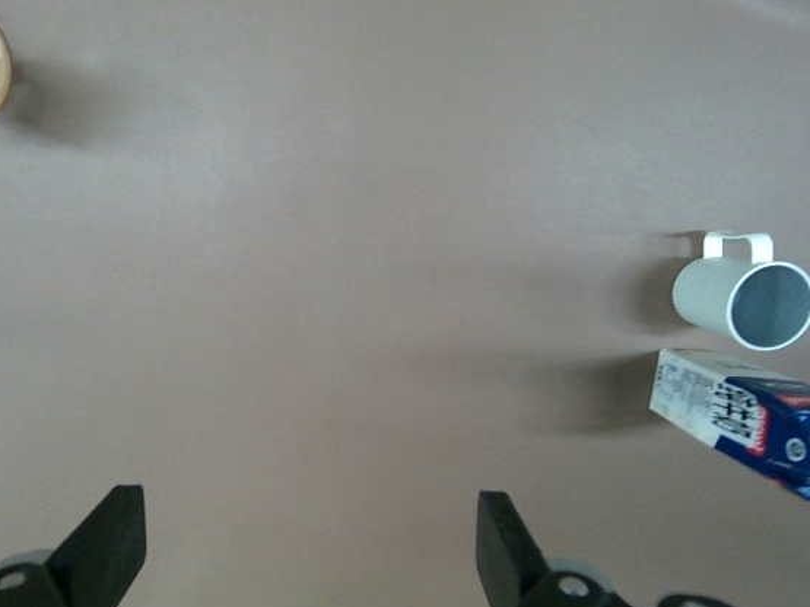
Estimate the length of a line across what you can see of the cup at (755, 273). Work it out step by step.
Physical size ~ 9.6 cm
Endpoints: (728, 336), (770, 239)
Size in the image = sqrt((770 - 728)**2 + (336 - 239)**2) = 106 px
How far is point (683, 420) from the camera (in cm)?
57.9
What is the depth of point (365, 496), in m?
0.655
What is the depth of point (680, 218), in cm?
59.8
